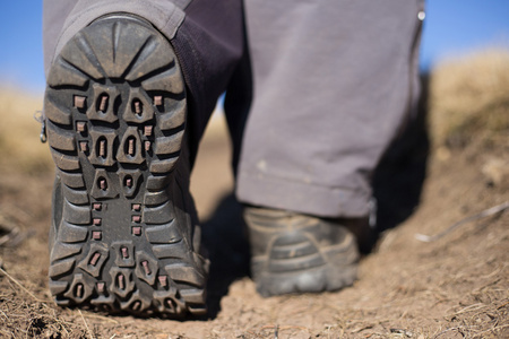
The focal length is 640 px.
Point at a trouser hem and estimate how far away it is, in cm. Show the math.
Pixel: (302, 197)
Edge pixels: (236, 187), (369, 206)
Apparent size = sqrt((369 - 236)^2 + (206 - 187)^2) = 134 px
Real size ≈ 19.0 cm
Distance from the camera = focal length * real size / apparent size = 640 * 19.0 / 134 = 90.7 cm
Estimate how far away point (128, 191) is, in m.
0.74
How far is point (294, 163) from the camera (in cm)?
90.6
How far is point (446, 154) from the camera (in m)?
1.33
